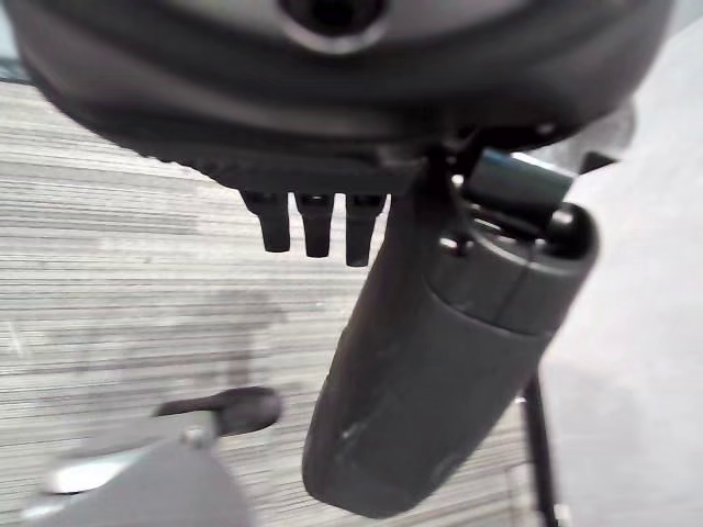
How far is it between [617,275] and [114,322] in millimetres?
832

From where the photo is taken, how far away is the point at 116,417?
1.668ft

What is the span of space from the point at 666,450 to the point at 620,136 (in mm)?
691

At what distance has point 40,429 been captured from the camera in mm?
470

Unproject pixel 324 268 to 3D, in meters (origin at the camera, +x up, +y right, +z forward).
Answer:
(0.013, -0.055, 0.666)

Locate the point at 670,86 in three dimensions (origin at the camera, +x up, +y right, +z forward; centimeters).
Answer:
(28.4, 47.9, 49.0)

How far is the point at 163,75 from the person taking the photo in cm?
4.7

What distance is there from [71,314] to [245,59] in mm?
631

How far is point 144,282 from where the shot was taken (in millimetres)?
555

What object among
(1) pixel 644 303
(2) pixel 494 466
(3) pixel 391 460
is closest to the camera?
(3) pixel 391 460

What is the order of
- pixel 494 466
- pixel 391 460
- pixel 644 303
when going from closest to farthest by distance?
pixel 391 460 → pixel 644 303 → pixel 494 466

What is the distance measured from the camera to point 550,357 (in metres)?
0.68

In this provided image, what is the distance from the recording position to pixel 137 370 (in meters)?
0.53

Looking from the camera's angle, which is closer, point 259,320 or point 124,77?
point 124,77

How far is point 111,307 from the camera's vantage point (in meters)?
0.53

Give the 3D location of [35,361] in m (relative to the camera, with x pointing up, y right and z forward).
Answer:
(-0.128, -0.465, 0.485)

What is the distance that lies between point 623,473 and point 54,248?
1.00 meters

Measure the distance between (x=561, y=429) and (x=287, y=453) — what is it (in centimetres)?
53.7

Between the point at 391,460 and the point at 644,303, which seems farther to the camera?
the point at 644,303

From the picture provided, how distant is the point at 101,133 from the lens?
0.06 m

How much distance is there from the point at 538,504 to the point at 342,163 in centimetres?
93.5

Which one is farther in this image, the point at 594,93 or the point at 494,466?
the point at 494,466

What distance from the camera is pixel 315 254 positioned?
187 mm
